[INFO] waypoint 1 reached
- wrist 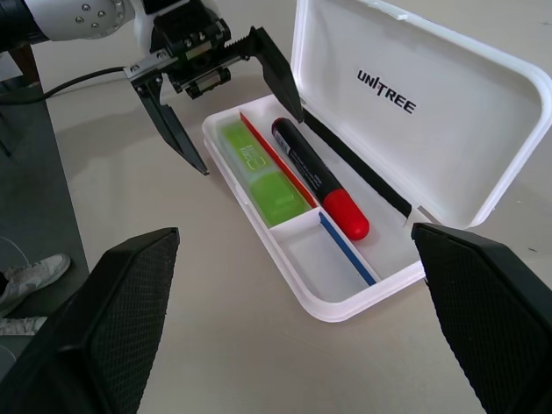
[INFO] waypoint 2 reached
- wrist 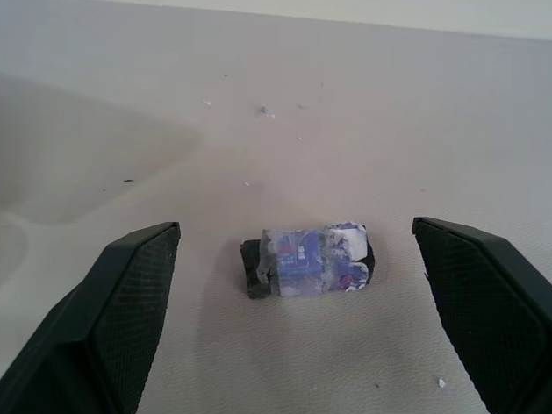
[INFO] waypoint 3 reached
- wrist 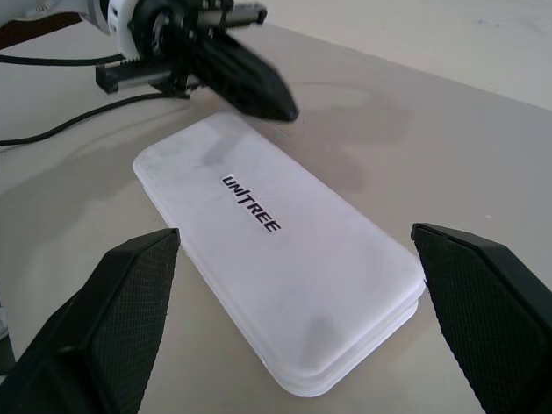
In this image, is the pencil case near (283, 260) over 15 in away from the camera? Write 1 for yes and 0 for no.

0

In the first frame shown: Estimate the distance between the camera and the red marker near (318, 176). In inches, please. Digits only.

9.3

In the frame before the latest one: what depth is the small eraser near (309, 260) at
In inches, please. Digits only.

4.0

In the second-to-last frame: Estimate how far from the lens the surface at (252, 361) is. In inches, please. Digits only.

3.9

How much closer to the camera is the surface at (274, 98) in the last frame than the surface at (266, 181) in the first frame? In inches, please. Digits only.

2.2

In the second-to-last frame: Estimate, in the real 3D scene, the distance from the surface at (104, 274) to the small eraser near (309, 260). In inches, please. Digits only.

2.2

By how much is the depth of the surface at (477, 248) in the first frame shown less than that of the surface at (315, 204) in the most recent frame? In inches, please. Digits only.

5.2

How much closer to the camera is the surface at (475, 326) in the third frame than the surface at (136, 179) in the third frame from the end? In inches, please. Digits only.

7.9

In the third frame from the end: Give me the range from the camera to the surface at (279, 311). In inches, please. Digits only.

7.6

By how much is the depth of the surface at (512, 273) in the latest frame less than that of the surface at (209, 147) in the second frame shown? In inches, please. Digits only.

3.6

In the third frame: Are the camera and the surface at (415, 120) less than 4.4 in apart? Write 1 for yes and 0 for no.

0

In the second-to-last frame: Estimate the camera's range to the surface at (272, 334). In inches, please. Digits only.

4.1

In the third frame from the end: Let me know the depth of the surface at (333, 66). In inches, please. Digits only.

10.2

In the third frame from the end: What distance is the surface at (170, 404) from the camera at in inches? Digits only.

6.6

